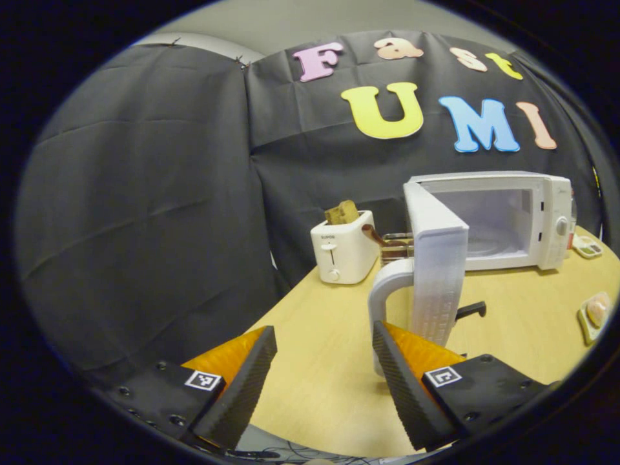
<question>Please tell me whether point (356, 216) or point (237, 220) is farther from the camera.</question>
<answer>Point (237, 220)</answer>
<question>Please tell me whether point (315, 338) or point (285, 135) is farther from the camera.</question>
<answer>Point (285, 135)</answer>
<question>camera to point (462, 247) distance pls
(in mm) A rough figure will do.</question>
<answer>Approximately 93 millimetres</answer>
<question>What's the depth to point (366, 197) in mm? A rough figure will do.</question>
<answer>Approximately 804 millimetres</answer>
